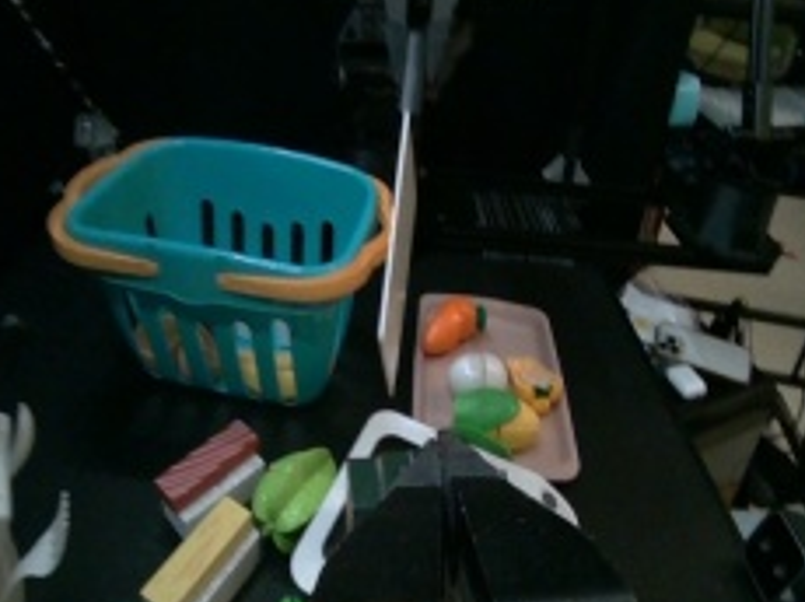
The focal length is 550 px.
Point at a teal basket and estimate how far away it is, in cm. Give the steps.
Pixel: (225, 267)
Opposite edges: (52, 224), (352, 294)
Size in pixels = √((352 - 52)² + (294 - 224)²) = 308 px
Real size ≈ 23.5 cm
Depth = focal length × real size / size in pixels = 550 × 23.5 / 308 = 42.0 cm
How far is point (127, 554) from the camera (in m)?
0.382
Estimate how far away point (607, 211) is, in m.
0.921
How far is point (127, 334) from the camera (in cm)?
46.0
